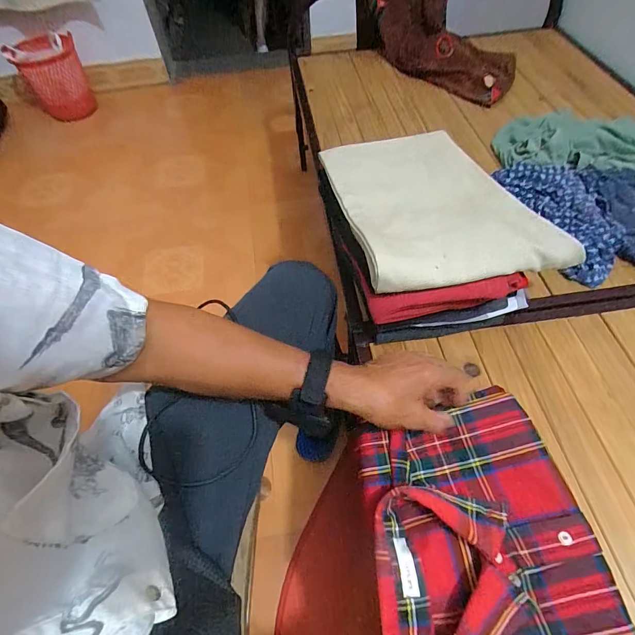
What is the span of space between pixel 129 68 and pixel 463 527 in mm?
2119

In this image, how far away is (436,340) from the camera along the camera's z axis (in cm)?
53.7

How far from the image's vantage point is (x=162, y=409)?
0.412 metres

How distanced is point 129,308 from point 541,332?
1.746 ft

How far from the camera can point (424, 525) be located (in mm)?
390

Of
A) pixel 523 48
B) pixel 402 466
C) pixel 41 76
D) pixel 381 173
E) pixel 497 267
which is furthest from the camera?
pixel 41 76

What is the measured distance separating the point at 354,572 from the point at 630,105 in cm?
153.0

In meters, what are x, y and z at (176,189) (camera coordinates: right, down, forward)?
(-0.583, -0.525, 1.514)

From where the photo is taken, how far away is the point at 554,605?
0.340 m

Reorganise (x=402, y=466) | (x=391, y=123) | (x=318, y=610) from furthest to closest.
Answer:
(x=391, y=123) > (x=318, y=610) > (x=402, y=466)

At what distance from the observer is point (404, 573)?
1.142 ft

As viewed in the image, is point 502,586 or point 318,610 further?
point 318,610

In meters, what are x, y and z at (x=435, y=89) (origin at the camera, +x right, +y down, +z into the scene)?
(0.294, -0.569, 0.918)

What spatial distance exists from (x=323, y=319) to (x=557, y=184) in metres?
0.521

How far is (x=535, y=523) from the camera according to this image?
37.6 cm

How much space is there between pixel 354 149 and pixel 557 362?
1.480 feet

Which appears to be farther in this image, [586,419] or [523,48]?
[523,48]

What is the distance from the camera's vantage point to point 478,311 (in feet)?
1.665

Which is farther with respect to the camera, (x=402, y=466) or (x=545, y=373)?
(x=545, y=373)

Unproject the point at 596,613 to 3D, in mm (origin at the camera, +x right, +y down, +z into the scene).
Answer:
(252, 267, 332)

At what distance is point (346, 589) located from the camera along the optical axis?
69.3 cm

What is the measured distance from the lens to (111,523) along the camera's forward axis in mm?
287

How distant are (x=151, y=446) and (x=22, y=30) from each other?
184.0 cm
